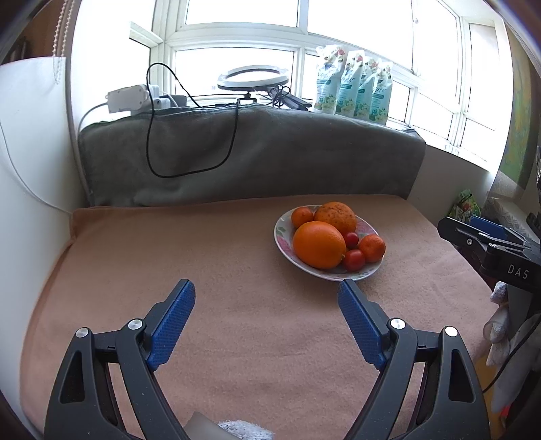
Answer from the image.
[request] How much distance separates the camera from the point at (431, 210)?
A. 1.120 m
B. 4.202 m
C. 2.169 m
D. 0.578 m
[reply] D
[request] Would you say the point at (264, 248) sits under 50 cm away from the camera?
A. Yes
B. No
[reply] A
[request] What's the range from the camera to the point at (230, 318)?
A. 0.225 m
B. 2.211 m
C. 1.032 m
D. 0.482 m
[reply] A
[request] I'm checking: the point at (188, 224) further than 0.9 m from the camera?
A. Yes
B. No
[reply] B
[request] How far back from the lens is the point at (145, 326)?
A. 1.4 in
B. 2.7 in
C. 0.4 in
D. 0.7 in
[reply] B
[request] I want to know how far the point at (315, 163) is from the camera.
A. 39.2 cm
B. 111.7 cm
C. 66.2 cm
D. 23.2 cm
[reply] A
